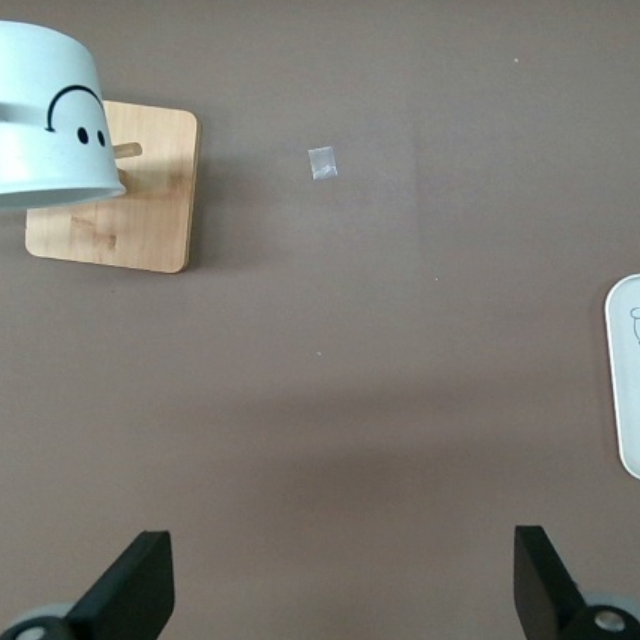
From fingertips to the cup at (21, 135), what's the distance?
0.274 meters
